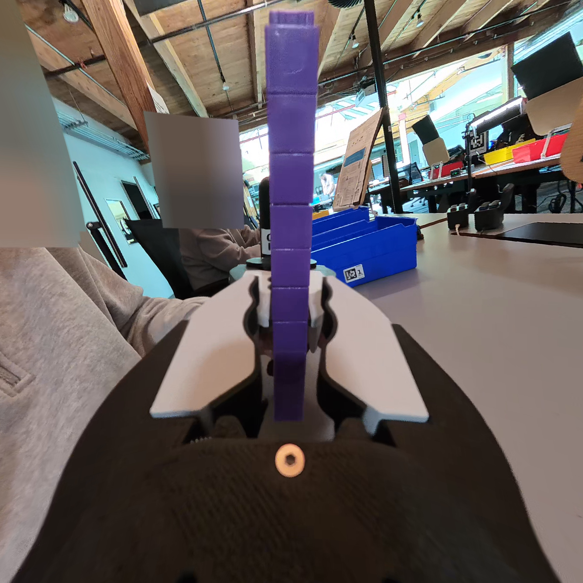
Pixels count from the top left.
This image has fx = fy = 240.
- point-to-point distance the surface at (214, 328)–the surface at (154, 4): 259.3 centimetres
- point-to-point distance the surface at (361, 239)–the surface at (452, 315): 21.6 centimetres
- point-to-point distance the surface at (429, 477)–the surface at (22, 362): 28.5 centimetres
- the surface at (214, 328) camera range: 9.0 centimetres
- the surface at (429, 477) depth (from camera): 4.9 centimetres
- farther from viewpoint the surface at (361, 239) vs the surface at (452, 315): the surface at (361, 239)
